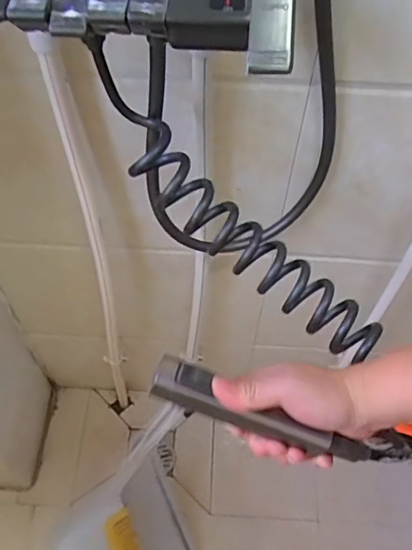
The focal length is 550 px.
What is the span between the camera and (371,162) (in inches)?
25.79

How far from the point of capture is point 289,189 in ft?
2.267

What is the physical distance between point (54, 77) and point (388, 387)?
16.66 inches

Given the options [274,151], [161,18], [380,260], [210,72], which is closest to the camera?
[161,18]

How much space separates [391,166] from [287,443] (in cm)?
38.6

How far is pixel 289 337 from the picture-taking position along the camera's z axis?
3.530 ft

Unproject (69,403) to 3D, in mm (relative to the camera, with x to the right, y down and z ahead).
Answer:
(-321, 303, 1277)

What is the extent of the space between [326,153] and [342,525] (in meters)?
0.880

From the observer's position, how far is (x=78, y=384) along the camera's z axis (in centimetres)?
129.9

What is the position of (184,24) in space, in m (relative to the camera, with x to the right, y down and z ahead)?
(-0.015, -0.170, 0.377)

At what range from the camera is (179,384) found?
401 millimetres

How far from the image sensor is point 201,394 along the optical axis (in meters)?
0.402

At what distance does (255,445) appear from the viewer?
16.74 inches

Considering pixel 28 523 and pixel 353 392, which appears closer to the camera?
pixel 353 392

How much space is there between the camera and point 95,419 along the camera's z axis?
1.268m

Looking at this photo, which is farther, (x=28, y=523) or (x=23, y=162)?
(x=28, y=523)

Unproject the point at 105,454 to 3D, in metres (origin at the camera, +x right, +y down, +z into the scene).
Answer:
(-0.217, 0.386, 1.172)

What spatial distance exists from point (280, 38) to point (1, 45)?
307mm

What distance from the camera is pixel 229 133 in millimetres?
628

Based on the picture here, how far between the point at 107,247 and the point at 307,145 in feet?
1.106

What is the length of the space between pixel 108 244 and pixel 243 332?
0.371 meters

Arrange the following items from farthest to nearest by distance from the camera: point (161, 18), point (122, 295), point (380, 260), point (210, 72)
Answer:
point (122, 295)
point (380, 260)
point (210, 72)
point (161, 18)

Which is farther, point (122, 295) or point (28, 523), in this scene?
point (28, 523)
